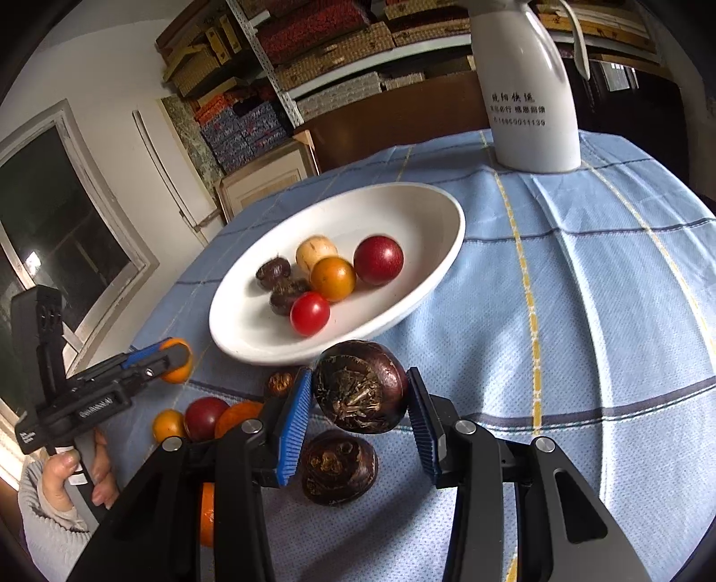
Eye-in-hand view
Locate a white bowl with one point. Write 'n/a' for anything that's not in the picture. Answer: [429, 210]
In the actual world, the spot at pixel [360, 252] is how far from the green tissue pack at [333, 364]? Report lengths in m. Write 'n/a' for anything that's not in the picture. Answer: n/a
How far does the red fruit at [206, 418] lie from the point of view of this shot? Report lengths in m. Write 'n/a' for anything that's not in the picture. Answer: 0.156
The spot at pixel [160, 437] is how far from the camera? Report lengths in m. Answer: 0.164
Give the pixel coordinates of a blue checked tablecloth. Write 'n/a' for anything that's not in the picture. Answer: [581, 291]
Is it the case that the spot at pixel [303, 384] lies farther from the camera than the spot at pixel [492, 234]? Answer: no
